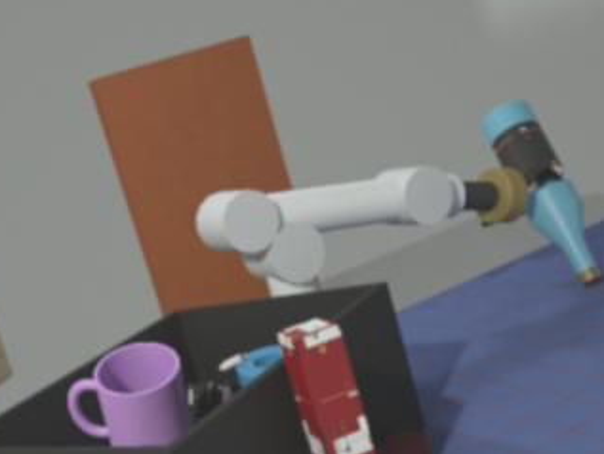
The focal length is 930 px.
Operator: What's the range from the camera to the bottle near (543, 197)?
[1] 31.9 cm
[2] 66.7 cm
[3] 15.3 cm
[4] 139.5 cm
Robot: 4
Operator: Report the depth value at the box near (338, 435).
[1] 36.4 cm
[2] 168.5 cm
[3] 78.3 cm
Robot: 3
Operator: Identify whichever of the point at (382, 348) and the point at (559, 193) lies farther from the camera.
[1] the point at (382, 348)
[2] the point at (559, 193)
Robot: 2
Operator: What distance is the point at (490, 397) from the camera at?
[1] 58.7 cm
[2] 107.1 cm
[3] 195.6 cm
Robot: 2
